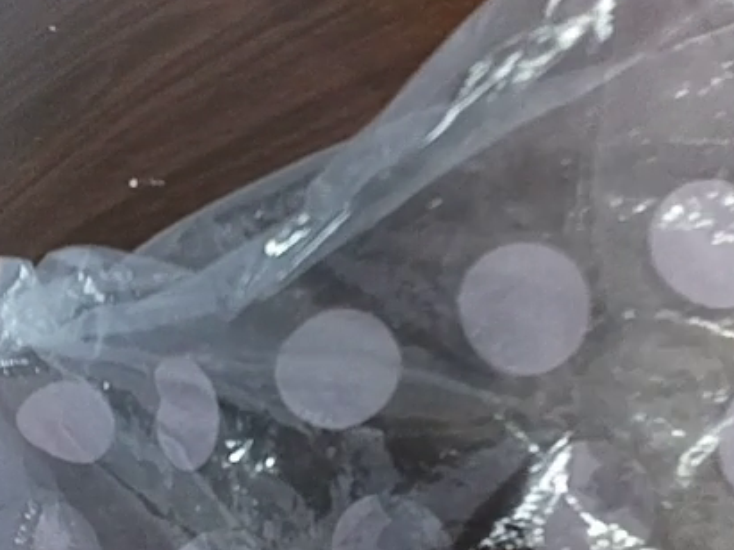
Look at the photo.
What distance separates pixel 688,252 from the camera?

Looks like 10.7cm.

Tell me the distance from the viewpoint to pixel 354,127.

It's 14.4cm away.

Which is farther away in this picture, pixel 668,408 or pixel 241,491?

Pixel 241,491 sits farther back.

